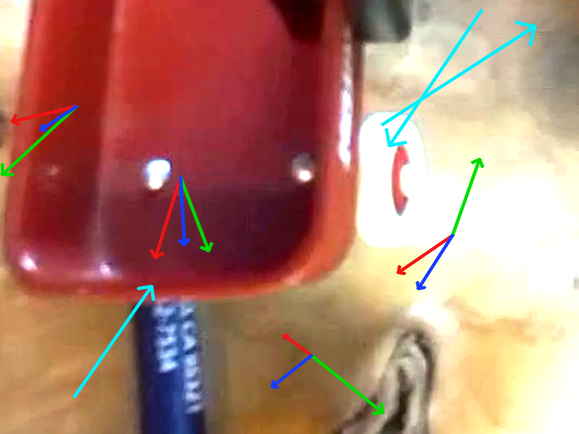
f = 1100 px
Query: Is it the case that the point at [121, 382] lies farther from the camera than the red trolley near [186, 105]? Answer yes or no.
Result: Yes.
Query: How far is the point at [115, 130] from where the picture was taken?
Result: 18.1cm.
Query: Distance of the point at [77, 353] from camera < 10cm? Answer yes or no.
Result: No.
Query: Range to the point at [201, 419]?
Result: 20.7cm.
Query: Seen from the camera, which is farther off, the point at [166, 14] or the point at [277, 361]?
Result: The point at [277, 361].
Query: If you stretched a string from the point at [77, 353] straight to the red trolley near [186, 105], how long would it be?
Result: 6.0cm.
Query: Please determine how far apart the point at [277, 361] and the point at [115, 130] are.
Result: 5.6cm.
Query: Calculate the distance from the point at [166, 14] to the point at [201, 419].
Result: 7.2cm.
